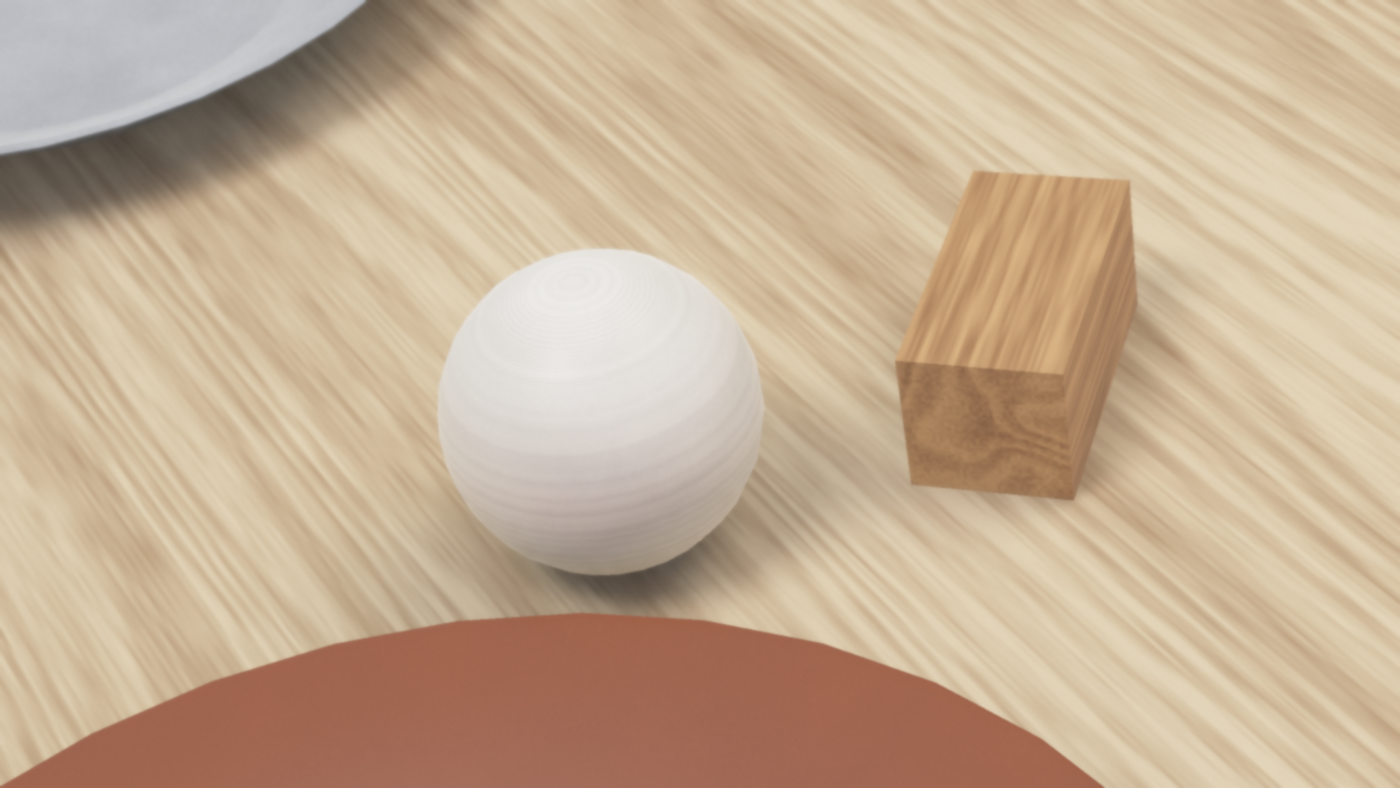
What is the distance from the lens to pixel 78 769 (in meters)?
0.465

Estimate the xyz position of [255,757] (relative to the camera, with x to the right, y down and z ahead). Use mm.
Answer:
(-71, 58, 465)

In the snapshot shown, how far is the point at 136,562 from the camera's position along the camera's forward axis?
529 millimetres

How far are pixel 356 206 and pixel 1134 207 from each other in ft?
0.531

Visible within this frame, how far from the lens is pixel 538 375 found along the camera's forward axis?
0.473m

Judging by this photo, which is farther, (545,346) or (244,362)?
(244,362)

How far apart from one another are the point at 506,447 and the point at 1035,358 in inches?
3.58

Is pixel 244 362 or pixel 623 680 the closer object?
pixel 623 680

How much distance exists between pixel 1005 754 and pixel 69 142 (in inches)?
11.37

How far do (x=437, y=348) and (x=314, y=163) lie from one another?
7.8 cm

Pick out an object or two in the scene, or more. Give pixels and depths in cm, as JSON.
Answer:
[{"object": "ball", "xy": [600, 411], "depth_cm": 47.1}]

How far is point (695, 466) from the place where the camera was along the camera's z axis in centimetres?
47.8

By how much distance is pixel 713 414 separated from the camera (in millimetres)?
478

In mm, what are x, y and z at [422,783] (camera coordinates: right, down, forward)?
(-44, 61, 459)

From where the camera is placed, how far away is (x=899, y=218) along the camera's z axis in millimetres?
578

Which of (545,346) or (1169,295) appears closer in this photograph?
(545,346)

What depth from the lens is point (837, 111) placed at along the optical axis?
611 millimetres

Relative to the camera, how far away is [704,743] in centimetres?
45.5
